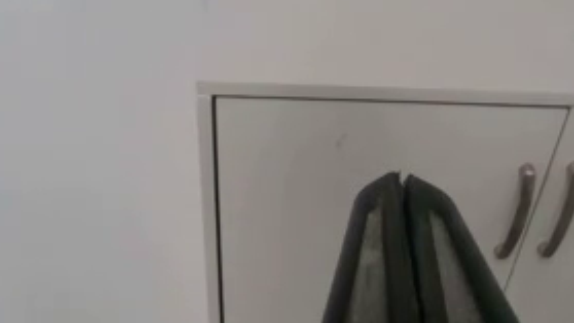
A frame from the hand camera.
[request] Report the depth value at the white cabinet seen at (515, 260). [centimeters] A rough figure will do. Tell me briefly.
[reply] The distance between the lens and the white cabinet seen at (515, 260) is 57 cm.
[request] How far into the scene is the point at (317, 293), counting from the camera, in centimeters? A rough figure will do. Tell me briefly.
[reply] The depth of the point at (317, 293) is 56 cm.
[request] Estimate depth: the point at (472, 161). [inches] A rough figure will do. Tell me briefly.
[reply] Measured from the camera, the point at (472, 161) is 20 in away.
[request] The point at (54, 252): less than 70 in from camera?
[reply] yes
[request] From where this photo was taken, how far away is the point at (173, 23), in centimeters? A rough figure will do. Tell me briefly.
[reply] The range from the camera to the point at (173, 23) is 75 cm.
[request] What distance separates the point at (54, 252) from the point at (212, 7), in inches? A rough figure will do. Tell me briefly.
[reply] The estimated distance from the point at (212, 7) to the point at (54, 252) is 20 in.
